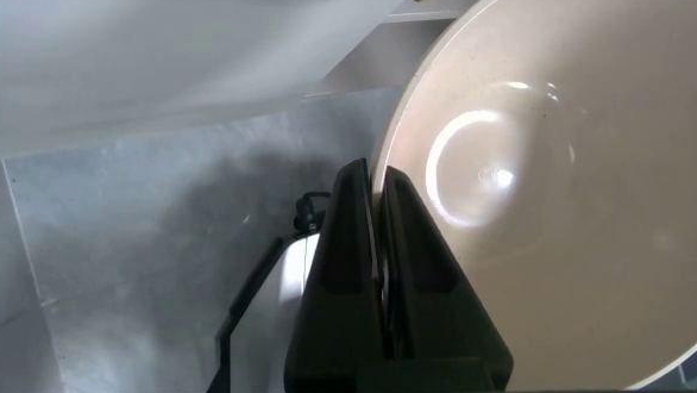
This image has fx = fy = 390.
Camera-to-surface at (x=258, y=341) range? 488 millimeters
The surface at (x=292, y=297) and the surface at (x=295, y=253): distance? 57 millimeters
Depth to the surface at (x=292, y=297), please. 500 millimeters
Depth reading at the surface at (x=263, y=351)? 489 millimeters
